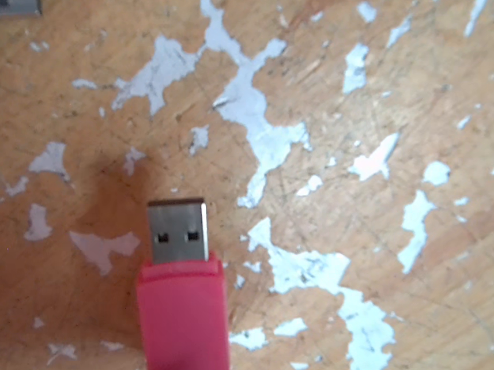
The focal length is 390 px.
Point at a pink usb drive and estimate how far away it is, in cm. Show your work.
Location: (181, 282)
Edges: (140, 323), (227, 318)
Size in the image = sqrt((227 - 140)**2 + (323 - 318)**2) = 87 px
Real size ~ 1.8 cm
Distance = focal length * real size / size in the image = 390 * 1.8 / 87 = 8.1 cm
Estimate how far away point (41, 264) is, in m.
0.098
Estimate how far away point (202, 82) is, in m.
0.088
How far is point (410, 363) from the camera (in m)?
0.121
